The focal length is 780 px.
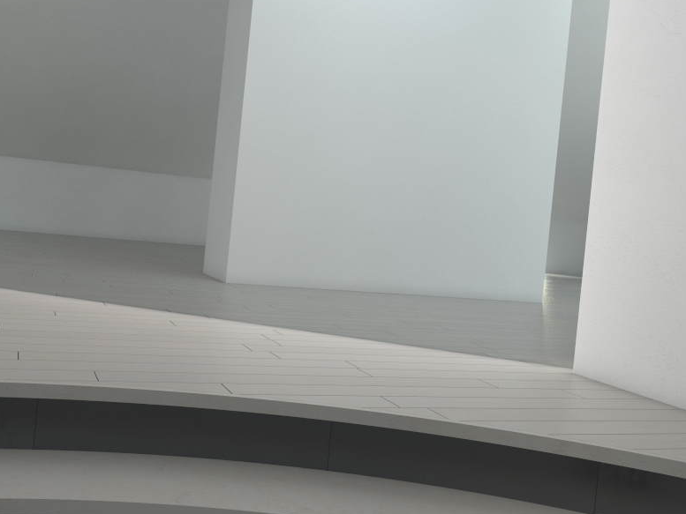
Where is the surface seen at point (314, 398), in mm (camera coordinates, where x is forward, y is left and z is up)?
(2200, 80, -393)

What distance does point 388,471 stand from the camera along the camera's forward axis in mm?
2116

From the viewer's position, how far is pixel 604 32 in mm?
9259

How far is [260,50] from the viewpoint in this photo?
5.38 m

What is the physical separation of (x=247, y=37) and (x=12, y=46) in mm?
3899

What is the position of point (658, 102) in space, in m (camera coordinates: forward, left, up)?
(2.78, -1.11, 0.54)

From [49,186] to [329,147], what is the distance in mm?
5393

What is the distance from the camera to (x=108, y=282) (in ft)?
15.3

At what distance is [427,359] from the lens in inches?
121

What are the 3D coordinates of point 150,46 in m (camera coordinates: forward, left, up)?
(8.31, 2.08, 2.29)

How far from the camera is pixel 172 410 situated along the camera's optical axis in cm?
210

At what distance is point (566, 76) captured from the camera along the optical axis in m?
9.83

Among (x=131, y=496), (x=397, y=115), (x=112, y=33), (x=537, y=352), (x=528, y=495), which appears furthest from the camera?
(x=112, y=33)

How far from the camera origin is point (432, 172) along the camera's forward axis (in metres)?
5.99

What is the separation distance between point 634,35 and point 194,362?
77.8 inches

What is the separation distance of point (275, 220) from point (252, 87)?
3.10 feet

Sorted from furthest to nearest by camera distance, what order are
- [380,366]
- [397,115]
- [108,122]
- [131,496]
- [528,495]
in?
[108,122] > [397,115] > [380,366] > [528,495] > [131,496]

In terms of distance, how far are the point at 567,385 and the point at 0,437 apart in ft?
6.09

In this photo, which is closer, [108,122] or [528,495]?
[528,495]

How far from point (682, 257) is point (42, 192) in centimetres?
857

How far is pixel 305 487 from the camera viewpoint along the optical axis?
78.0 inches

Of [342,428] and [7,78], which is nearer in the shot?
[342,428]

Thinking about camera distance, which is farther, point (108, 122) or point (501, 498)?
point (108, 122)
